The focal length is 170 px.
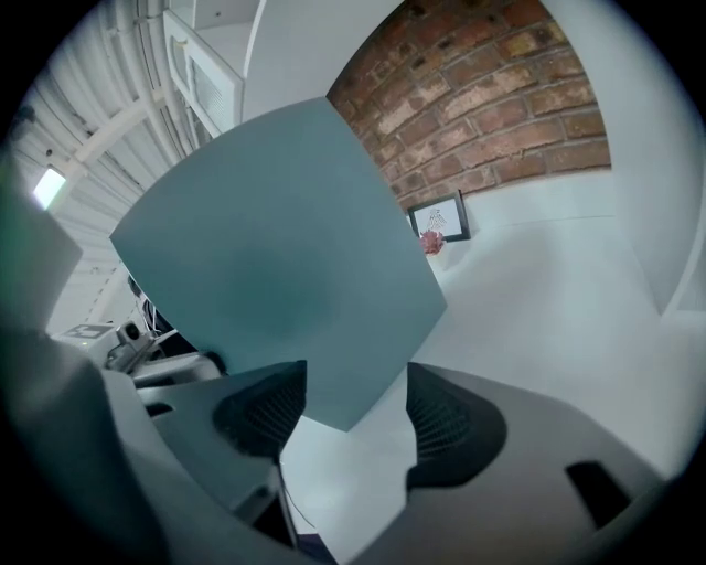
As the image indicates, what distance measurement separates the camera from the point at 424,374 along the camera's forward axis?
0.240 ft

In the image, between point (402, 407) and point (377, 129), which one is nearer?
point (402, 407)

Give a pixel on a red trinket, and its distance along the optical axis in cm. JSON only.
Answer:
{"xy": [432, 243], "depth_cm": 29.6}

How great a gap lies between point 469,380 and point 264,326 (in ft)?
0.45

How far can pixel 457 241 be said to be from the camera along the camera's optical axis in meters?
0.36

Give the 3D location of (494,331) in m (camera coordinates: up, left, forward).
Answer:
(-0.062, -0.172, 0.170)

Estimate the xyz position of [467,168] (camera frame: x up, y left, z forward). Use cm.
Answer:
(27.6, -26.7, 31.6)

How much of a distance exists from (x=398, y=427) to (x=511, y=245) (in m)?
0.34

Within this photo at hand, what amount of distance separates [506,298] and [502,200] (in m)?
0.22

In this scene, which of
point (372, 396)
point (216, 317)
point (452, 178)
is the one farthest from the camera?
point (452, 178)

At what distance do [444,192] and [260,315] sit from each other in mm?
508

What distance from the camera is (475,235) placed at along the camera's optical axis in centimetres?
32.9

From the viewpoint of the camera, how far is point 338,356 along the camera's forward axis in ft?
0.52

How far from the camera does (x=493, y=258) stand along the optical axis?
0.25 m

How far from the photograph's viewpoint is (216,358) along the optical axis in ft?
0.32

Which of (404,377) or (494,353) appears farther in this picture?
(404,377)

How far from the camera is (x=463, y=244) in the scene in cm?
33.5

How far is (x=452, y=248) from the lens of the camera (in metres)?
0.35
